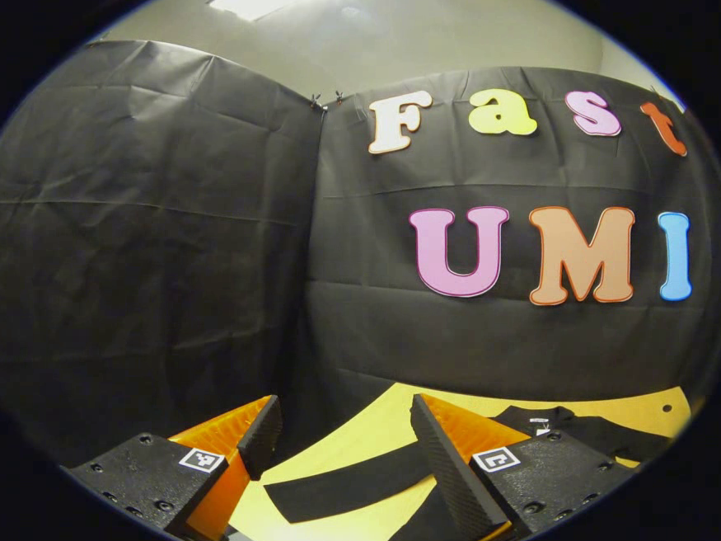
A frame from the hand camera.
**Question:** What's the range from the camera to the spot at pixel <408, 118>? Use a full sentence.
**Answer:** Looking through the camera, the spot at pixel <408, 118> is about 86.2cm away.

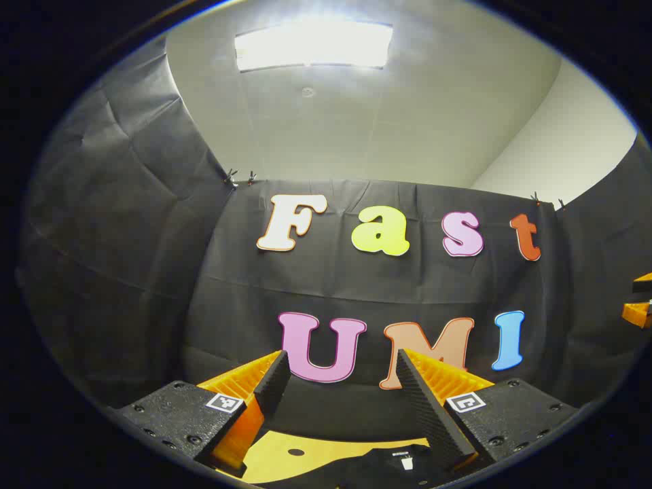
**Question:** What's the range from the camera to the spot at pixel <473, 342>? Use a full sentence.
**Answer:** Looking through the camera, the spot at pixel <473, 342> is about 49.5cm away.

